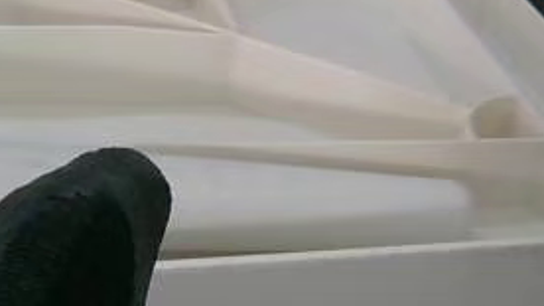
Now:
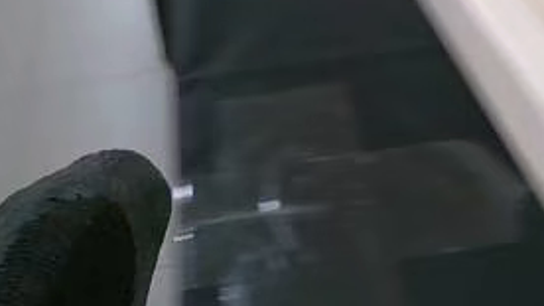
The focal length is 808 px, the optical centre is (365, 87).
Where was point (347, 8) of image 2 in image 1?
out of view
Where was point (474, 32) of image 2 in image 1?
out of view
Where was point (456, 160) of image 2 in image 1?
out of view
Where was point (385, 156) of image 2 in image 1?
out of view
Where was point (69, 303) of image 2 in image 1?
on the gripper
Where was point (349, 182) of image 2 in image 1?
out of view
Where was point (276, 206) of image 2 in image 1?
out of view
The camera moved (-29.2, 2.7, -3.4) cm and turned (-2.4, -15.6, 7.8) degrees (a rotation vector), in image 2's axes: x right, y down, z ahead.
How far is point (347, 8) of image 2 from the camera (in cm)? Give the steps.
Same point in image 1: out of view, so can't triangulate
Depth ≈ 39.1 cm
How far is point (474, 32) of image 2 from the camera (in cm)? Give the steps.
Same point in image 1: out of view, so can't triangulate
Depth ≈ 33.5 cm
